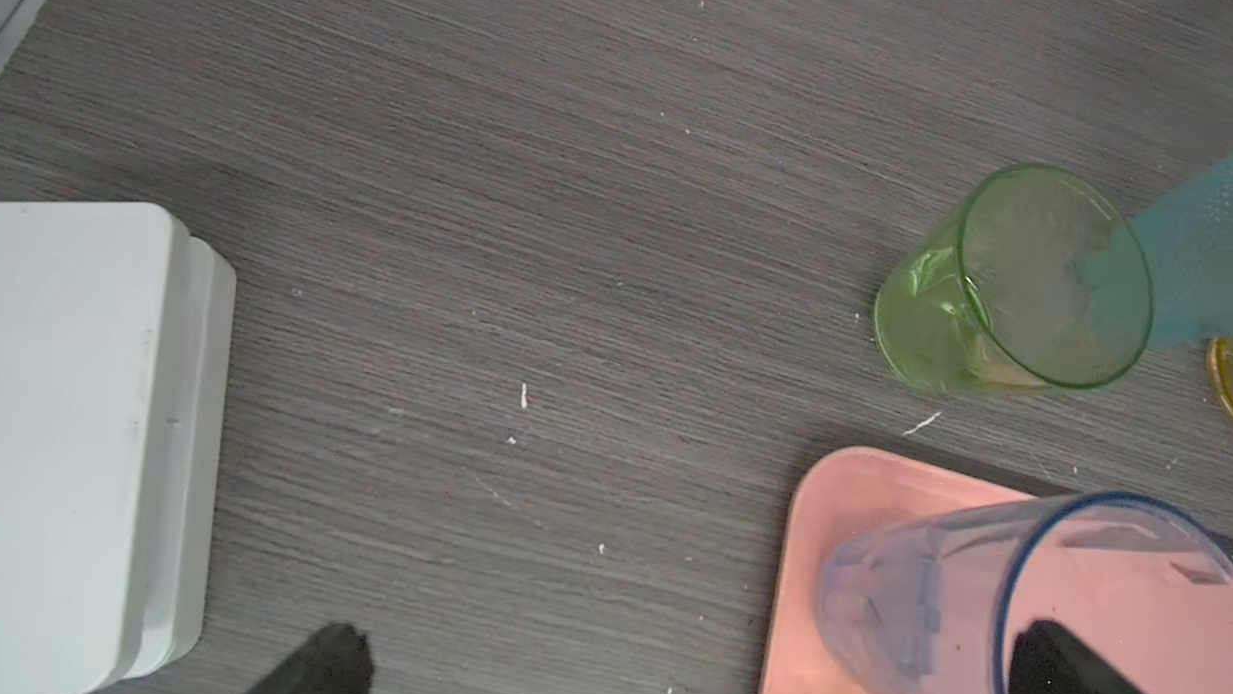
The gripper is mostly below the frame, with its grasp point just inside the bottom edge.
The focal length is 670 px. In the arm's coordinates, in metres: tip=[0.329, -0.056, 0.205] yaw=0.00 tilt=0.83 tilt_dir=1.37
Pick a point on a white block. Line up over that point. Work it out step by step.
White block: at (30, 555)
Where the gripper would land: (576, 586)
Gap right in the image ≈ -0.161 m
Gap up in the image ≈ 0.014 m
Image right, in the arm's axes = (cos(yaw), sin(yaw)) = (cos(0.00), sin(0.00)) = (1.000, 0.000)
Image up, in the arm's axes = (-sin(yaw), cos(yaw)) = (0.000, 1.000)
Move = gap right * image right + gap up * image up = -0.161 * (1.000, 0.000) + 0.014 * (0.000, 1.000) = (-0.161, 0.014) m
Goal = tip + move = (0.329, -0.056) + (-0.161, 0.014) = (0.168, -0.042) m
Distance to move = sqrt((-0.161)^2 + 0.014^2) = 0.162 m
Already lined up (within 0.02 m)? 0.162 >= 0.02, so no
